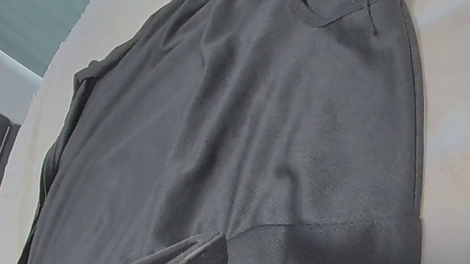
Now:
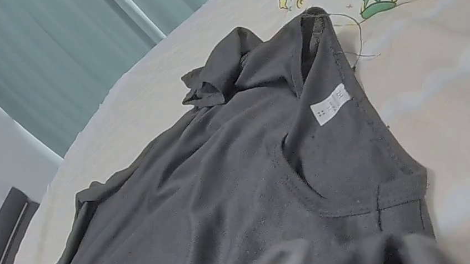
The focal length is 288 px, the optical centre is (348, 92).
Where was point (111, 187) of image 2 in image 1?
[111, 61]
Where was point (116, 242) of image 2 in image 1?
[120, 102]
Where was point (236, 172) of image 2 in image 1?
[245, 13]
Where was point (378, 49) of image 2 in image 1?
out of view
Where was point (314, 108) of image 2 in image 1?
out of view
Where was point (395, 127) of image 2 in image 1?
out of view
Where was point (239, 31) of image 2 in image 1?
out of view
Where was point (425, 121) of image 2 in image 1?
out of view
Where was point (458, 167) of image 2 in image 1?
out of view
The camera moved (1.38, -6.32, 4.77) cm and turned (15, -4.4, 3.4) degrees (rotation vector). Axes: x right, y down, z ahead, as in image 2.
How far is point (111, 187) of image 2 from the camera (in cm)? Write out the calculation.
Match in image 1: (111, 61)
Lens distortion: too large to triangulate
Depth by eye ~ 33.9 cm
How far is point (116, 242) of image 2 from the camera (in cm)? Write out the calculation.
Match in image 1: (120, 102)
Lens distortion: too large to triangulate
Depth by eye ~ 24.6 cm
